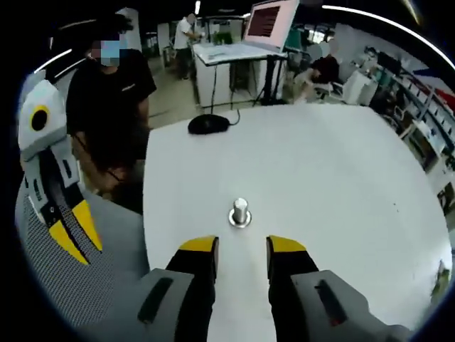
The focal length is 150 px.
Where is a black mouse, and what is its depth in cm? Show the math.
Location: (206, 124)
Endpoints: (188, 124), (229, 124)
Size in pixels = 229 - 188 = 41 px
Physical size: about 11.4 cm
Depth = focal length * physical size / size in pixels = 150 * 11.4 / 41 = 41.7 cm
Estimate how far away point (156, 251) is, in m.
0.210
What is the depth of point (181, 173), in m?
0.317
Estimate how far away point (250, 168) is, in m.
0.325
